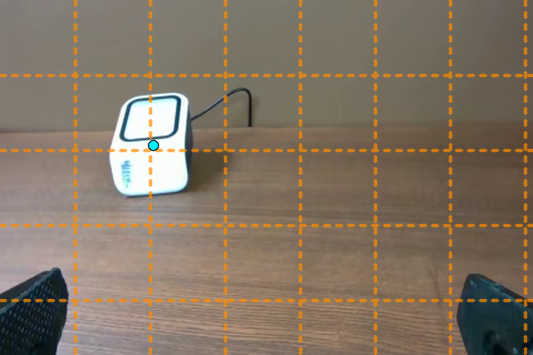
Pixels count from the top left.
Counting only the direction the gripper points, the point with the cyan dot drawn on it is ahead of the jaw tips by 14.0 inches.
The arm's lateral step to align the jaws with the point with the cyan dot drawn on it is 5.0 inches to the left.
